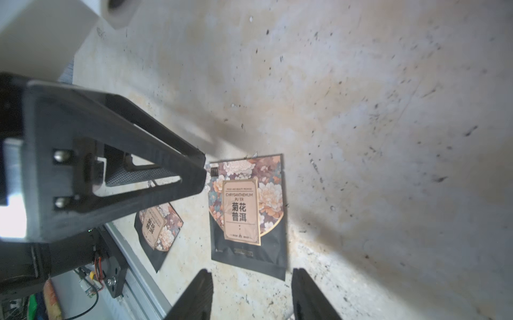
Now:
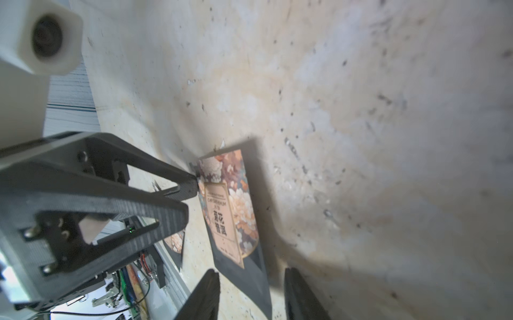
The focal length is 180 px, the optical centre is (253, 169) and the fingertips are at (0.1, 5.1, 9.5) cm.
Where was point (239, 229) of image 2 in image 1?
[262, 213]
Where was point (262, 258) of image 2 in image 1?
[280, 233]
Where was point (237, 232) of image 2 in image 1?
[260, 215]
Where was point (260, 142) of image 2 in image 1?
[290, 159]
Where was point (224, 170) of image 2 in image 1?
[256, 170]
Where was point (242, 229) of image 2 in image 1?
[265, 213]
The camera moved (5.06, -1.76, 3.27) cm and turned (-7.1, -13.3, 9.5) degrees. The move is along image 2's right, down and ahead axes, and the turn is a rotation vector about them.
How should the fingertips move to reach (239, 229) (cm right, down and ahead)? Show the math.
Same point in image 1: (262, 213)
Lens distortion: small
With the camera's turn undone = (262, 213) rotated by (7.1, 13.3, -9.5) degrees = (310, 186)
Disparity in x = 310 - 239 = 71 px
Pixels from centre = 310 - 253 = 57 px
Depth = (focal length · move right - pixels from centre · move ahead) / disparity = (180 · 5.06 - 57 · 3.27) / 71 = (910.8 - 186.39) / 71 = 724.41 / 71 = 10.2 cm
Right of the camera ≈ -0.8 cm
Down from the camera ≈ 3.2 cm
Offset = (right, down, depth) - fingertips = (-0.8, 3.2, 10.2) - (0.1, 5.1, 9.5) = (-0.9, -1.9, 0.7) cm
Between the fingers? maybe
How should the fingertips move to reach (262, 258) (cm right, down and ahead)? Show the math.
Same point in image 1: (280, 233)
Lens distortion: small
With the camera's turn undone = (280, 233) rotated by (7.1, 13.3, -9.5) degrees = (332, 203)
Disparity in x = 332 - 262 = 70 px
Pixels from centre = 332 - 253 = 79 px
Depth = (focal length · move right - pixels from centre · move ahead) / disparity = (180 · 5.06 - 79 · 3.27) / 70 = (910.8 - 258.33) / 70 = 652.47 / 70 = 9.3 cm
Right of the camera ≈ 0.5 cm
Down from the camera ≈ 4.3 cm
Offset = (right, down, depth) - fingertips = (0.5, 4.3, 9.3) - (0.1, 5.1, 9.5) = (0.4, -0.8, -0.2) cm
Between the fingers? yes
